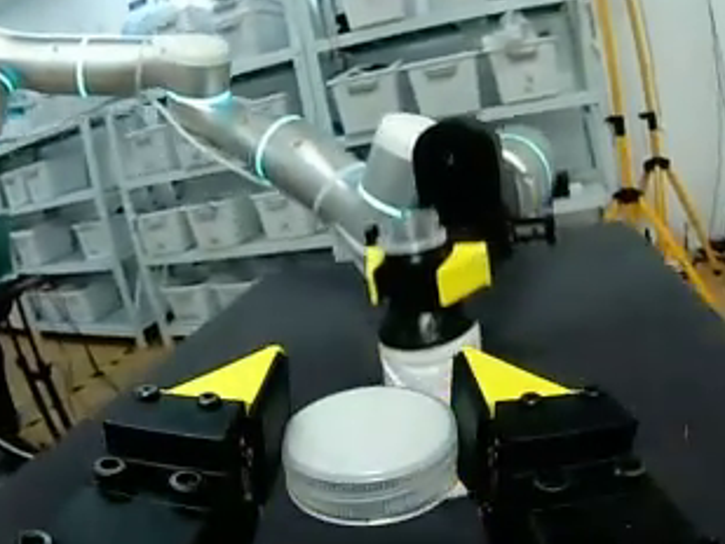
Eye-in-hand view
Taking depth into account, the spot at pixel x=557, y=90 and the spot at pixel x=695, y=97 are 0.9 m apart.
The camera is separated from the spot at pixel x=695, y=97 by 1.9 m.
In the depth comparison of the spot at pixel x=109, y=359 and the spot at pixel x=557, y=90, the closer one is the spot at pixel x=557, y=90.
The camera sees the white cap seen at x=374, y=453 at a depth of 0.1 m.
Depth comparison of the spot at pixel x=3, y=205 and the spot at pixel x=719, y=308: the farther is the spot at pixel x=3, y=205.
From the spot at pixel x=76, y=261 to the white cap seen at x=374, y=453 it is 3.1 m.
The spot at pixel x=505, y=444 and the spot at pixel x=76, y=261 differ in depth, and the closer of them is the spot at pixel x=505, y=444.
